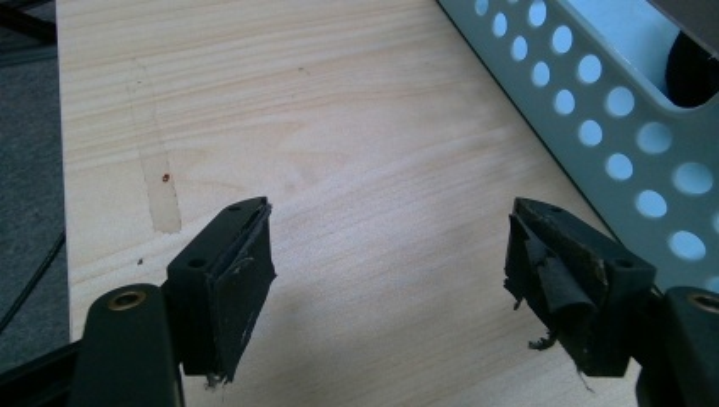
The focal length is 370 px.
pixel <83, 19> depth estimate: 17.7 cm
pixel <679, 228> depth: 10.9 cm
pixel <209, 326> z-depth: 6.7 cm
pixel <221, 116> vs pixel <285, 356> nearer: pixel <285, 356>
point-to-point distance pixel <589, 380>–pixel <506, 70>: 12.4 cm
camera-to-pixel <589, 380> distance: 11.6 cm
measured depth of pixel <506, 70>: 16.1 cm
